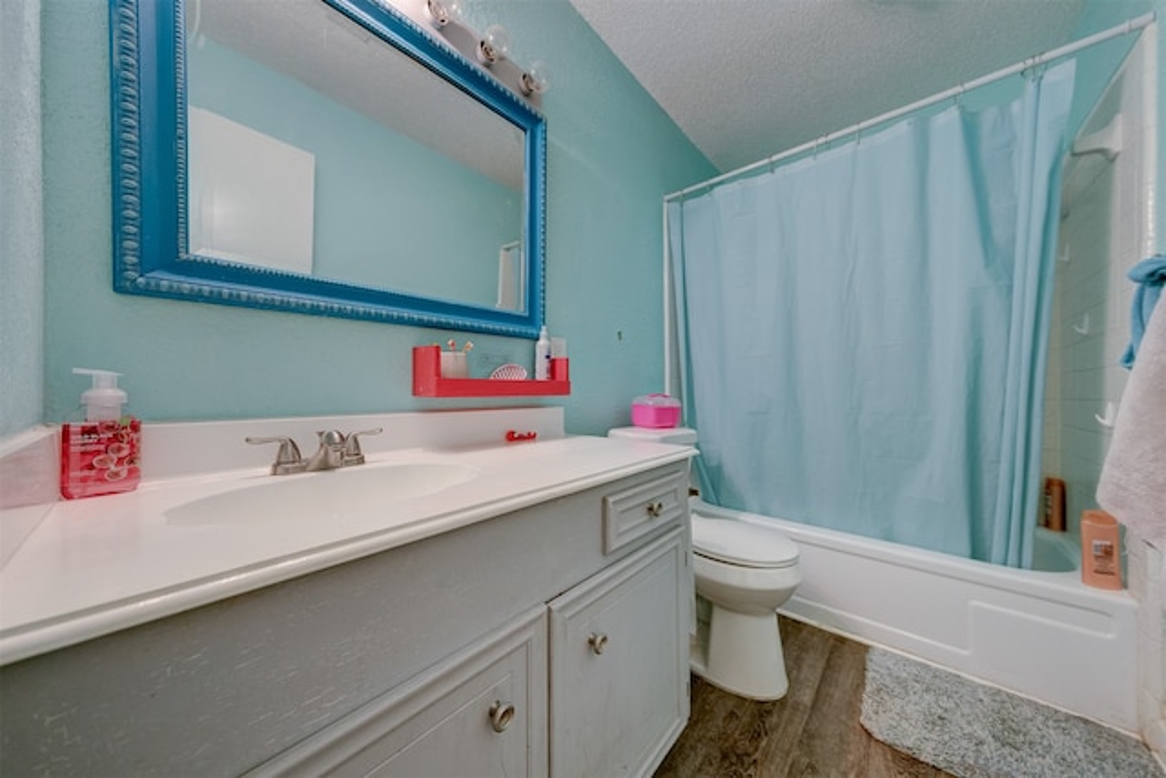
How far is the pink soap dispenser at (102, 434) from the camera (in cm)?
59.4
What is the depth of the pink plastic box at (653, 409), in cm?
161.0
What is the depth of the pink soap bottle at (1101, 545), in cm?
111.4
